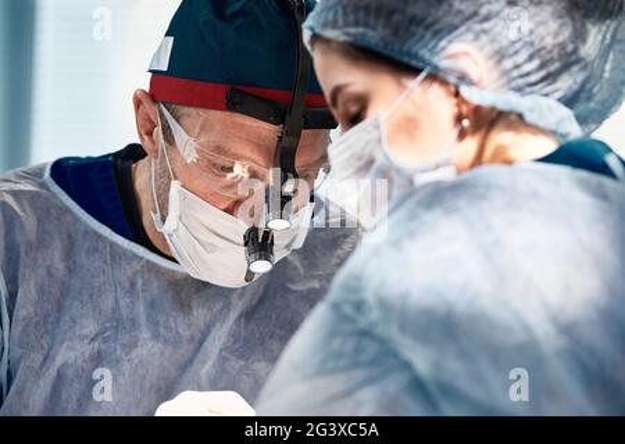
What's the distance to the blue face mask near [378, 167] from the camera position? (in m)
The depth is 1.233 meters.
